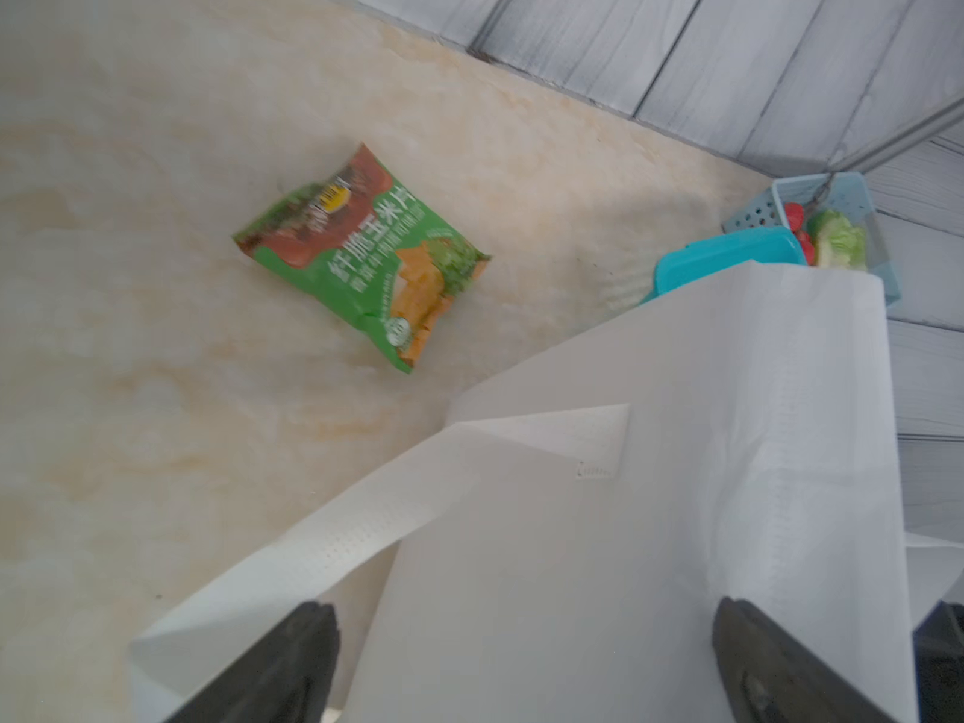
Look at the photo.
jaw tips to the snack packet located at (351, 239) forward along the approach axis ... 0.25 metres.
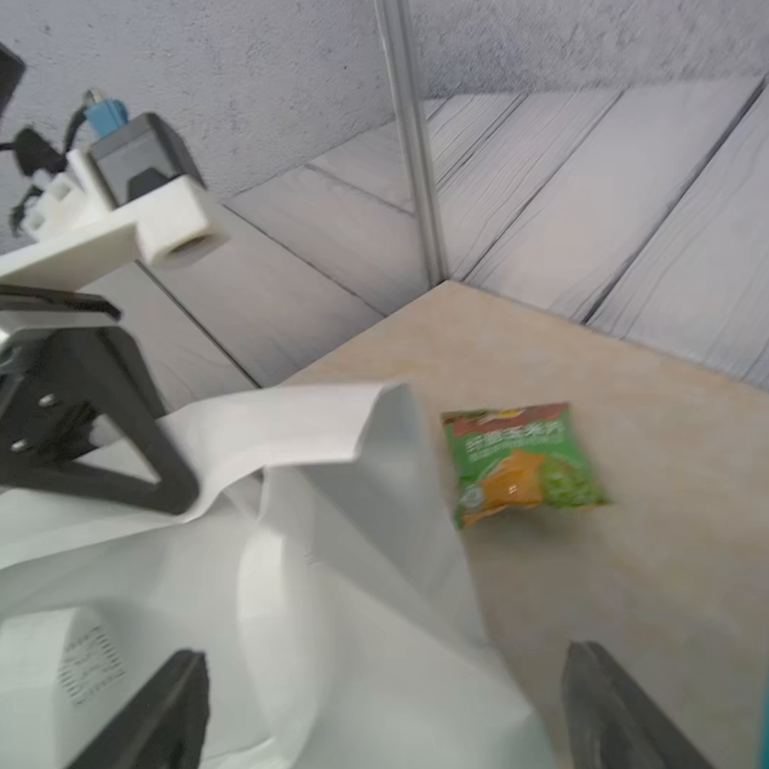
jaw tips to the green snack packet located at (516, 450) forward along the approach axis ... 0.29 metres.
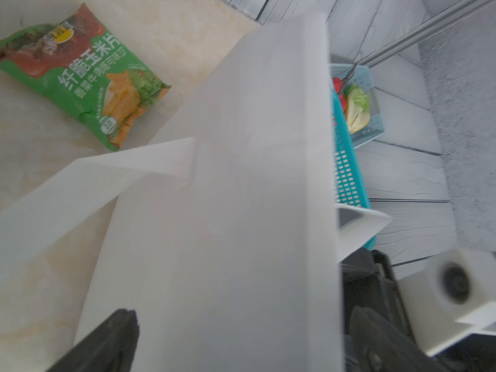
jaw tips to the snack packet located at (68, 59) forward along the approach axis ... 0.23 metres.
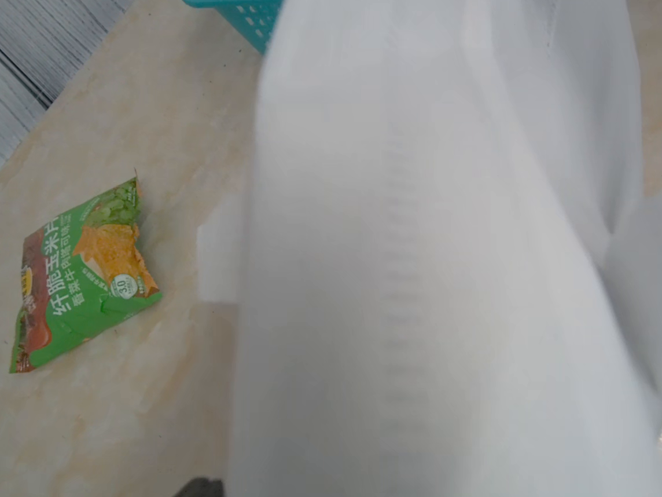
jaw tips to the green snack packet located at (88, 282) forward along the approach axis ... 0.22 metres.
